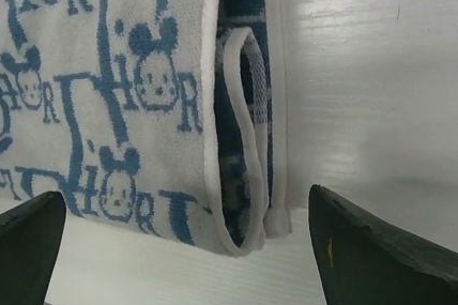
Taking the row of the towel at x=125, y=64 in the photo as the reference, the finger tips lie below it.
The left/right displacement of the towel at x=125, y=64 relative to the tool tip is 1.0 inches to the left.
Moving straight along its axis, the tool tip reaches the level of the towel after 2.4 inches.
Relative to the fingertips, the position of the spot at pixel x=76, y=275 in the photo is lower.
